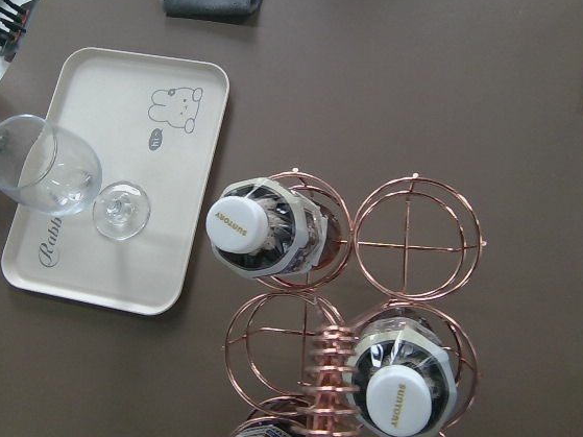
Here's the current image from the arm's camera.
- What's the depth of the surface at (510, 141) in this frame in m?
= 0.551
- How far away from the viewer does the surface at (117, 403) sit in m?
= 0.483
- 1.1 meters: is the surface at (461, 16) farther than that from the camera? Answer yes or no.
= No.
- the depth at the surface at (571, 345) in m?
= 0.495
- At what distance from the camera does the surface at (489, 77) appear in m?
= 0.573
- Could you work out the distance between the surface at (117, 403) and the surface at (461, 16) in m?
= 0.591
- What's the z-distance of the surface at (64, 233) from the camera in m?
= 0.530
